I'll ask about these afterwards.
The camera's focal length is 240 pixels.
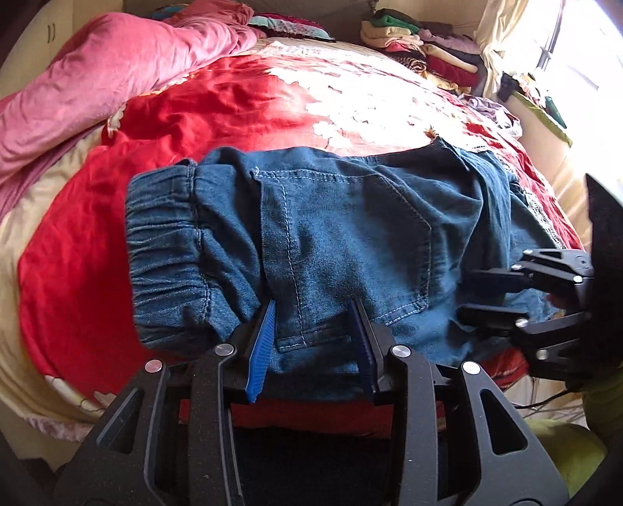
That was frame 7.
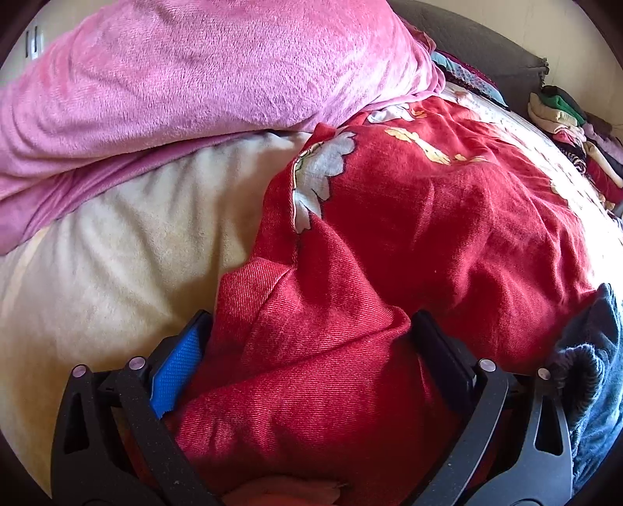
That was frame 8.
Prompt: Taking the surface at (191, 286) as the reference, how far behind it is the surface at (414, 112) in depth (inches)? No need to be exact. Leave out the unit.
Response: 7

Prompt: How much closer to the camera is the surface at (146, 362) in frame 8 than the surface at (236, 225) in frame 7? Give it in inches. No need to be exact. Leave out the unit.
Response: 2

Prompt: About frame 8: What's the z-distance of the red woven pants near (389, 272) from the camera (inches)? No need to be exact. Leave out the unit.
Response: 4

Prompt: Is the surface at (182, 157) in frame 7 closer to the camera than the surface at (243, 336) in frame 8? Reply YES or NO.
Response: NO

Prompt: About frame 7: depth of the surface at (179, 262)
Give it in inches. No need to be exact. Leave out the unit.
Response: 4

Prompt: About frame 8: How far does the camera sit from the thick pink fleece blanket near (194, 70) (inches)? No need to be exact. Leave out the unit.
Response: 4

